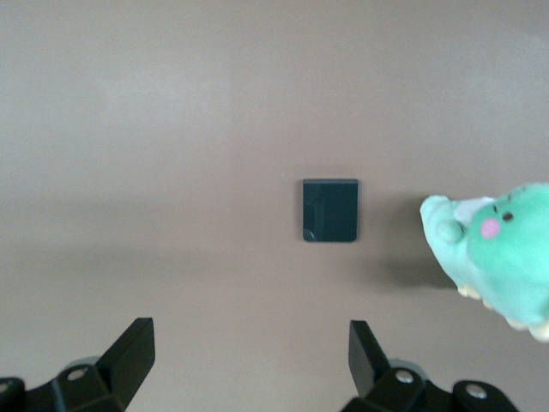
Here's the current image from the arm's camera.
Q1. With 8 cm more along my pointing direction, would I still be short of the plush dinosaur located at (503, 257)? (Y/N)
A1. Y.

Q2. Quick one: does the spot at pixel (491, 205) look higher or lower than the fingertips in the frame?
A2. The spot at pixel (491, 205) is higher in the frame.

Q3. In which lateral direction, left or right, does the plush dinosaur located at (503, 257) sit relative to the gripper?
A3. Right, that's it.

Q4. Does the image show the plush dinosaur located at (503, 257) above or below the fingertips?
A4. The plush dinosaur located at (503, 257) appears above the fingertips in the image.

